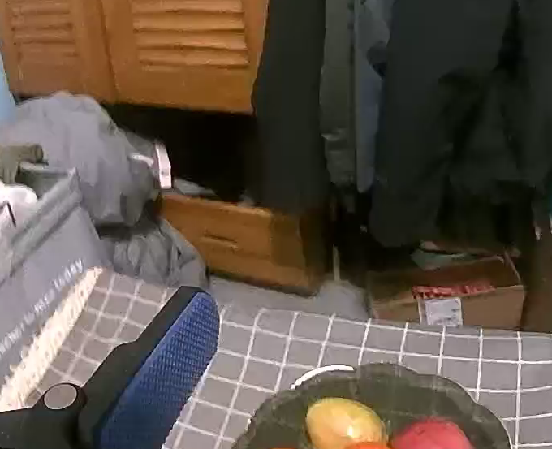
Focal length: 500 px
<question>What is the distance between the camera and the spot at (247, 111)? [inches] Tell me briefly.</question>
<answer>Roughly 33.2 in from the viewpoint.</answer>
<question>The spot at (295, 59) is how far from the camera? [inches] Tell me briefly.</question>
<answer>It's roughly 26.2 in from the lens.</answer>
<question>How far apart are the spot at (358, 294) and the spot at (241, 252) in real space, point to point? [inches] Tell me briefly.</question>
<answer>Estimated: 10.3 in.</answer>
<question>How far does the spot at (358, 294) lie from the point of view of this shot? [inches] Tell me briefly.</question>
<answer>The spot at (358, 294) sits about 41.4 in away.</answer>
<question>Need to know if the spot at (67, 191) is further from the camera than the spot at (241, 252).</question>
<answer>no</answer>
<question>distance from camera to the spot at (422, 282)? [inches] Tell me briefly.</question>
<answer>Somewhere near 35.1 in.</answer>
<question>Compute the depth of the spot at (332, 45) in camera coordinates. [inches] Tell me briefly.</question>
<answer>I'd say 24.5 in.</answer>
